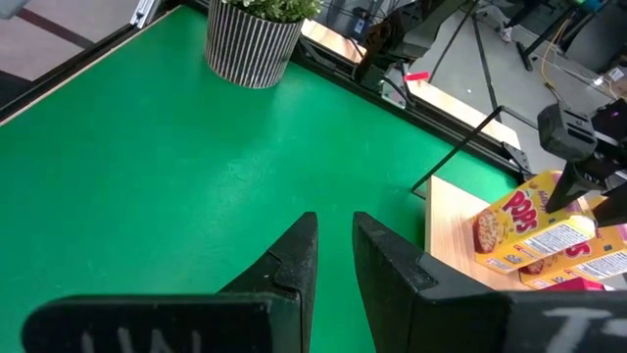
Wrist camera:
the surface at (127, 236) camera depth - 30 cm
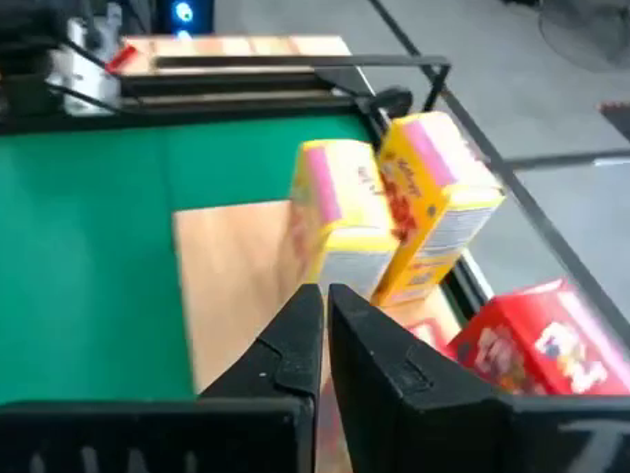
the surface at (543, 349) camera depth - 20 cm
